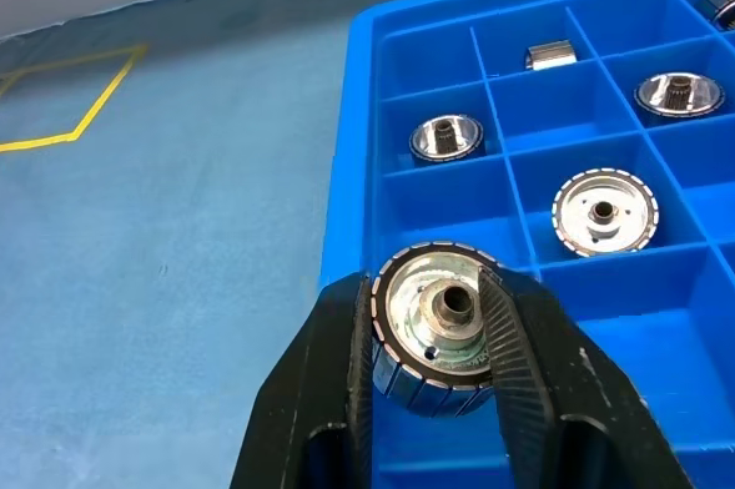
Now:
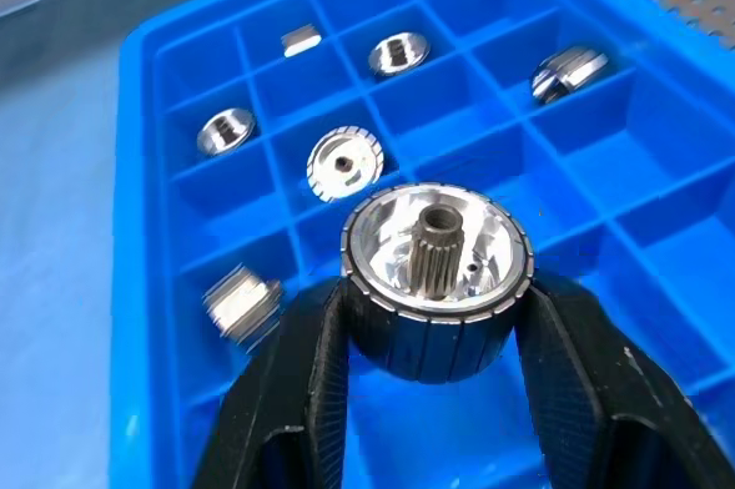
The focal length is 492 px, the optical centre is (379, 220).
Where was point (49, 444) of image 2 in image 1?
[180, 427]
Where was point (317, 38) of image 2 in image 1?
[572, 57]
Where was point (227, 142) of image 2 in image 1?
[445, 150]
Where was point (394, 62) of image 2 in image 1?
[671, 105]
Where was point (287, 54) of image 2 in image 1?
[535, 67]
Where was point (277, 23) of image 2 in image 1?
[525, 31]
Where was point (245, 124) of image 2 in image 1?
[470, 134]
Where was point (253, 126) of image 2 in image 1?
[481, 139]
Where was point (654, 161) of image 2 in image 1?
out of view
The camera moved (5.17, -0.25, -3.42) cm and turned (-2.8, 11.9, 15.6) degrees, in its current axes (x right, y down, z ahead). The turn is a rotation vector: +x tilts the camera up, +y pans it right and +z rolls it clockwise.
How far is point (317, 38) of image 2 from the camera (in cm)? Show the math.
In image 1: (572, 57)
Lens distortion: small
Without the rotation = (572, 57) rotated by (2.8, -11.9, -15.6) degrees = (414, 7)
Shift in x = 414 − 317 = 97 px
Pixels from centre = 414 − 379 = 35 px
Depth = (focal length × move right − pixels from centre × move ahead) ÷ shift = (492 × 5.17 − 35 × (-3.42)) ÷ 97 = (2543.64 − (-119.7)) ÷ 97 = 2663.34 ÷ 97 = 27.5 cm
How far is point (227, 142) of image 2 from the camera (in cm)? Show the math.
In image 1: (445, 150)
Lens distortion: small
Without the rotation = (445, 150) rotated by (2.8, -11.9, -15.6) degrees = (319, 124)
Shift in x = 319 − 227 = 92 px
Pixels from centre = 319 − 379 = -60 px
Depth = (focal length × move right − pixels from centre × move ahead) ÷ shift = (492 × 5.17 − (-60) × (-3.42)) ÷ 92 = (2543.64 − 205.2) ÷ 92 = 2338.44 ÷ 92 = 25.4 cm
